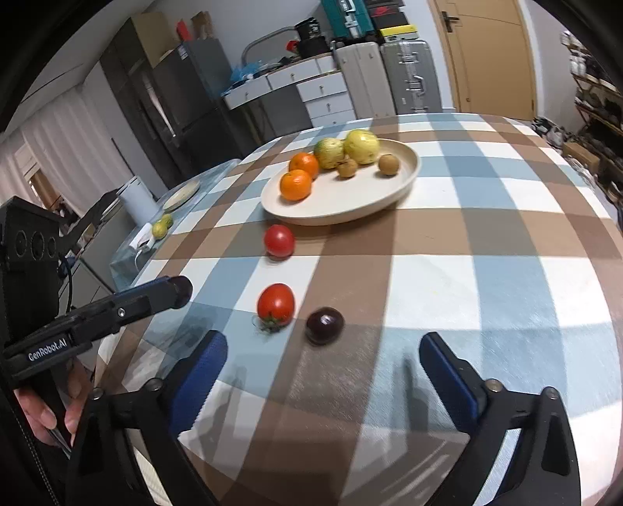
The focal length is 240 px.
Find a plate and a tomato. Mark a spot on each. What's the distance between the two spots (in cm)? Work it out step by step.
Plate: at (373, 202), depth: about 20.6 cm
Tomato: at (276, 304), depth: about 16.7 cm
Difference across the image: about 11.7 cm
Depth difference = 20.6 - 16.7 = 3.9 cm
Distance = sqrt(difference across the image^2 + depth difference^2) = sqrt(11.7^2 + 3.9^2) = 12.3 cm
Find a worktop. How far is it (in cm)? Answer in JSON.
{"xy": [486, 280], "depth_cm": 14.6}
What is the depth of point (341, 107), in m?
1.53
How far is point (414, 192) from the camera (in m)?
0.24
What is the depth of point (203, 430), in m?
0.13
